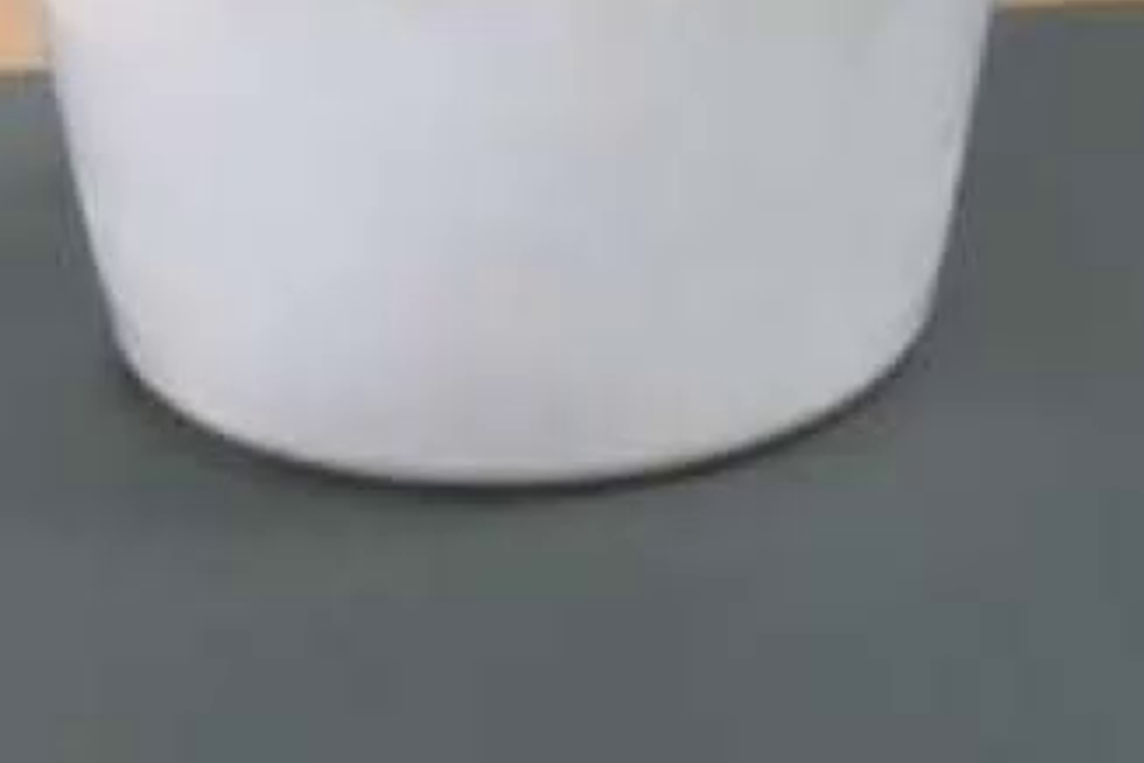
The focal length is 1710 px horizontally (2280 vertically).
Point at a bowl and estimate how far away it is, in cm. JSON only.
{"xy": [530, 75], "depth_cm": 28.8}
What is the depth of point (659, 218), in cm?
30.2
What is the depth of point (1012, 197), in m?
0.45
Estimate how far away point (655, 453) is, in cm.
32.6
